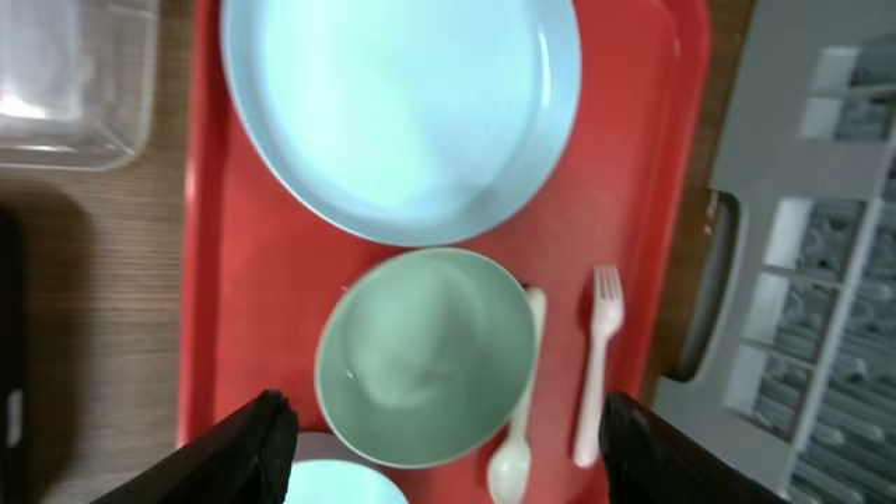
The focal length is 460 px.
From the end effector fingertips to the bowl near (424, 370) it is 8in.
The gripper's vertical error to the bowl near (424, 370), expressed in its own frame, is 5in down.
